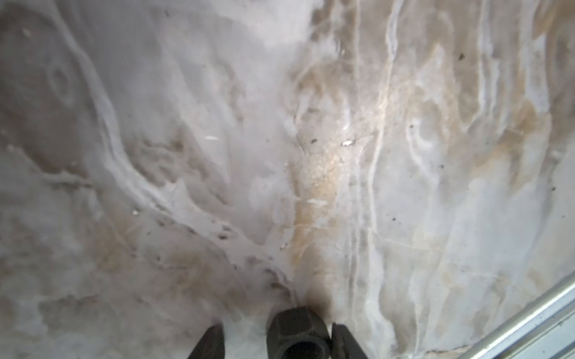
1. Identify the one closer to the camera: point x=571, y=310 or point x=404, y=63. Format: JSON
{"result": "point x=404, y=63"}
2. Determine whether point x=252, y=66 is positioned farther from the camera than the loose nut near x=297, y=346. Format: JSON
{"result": false}
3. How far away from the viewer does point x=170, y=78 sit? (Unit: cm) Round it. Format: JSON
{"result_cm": 7}
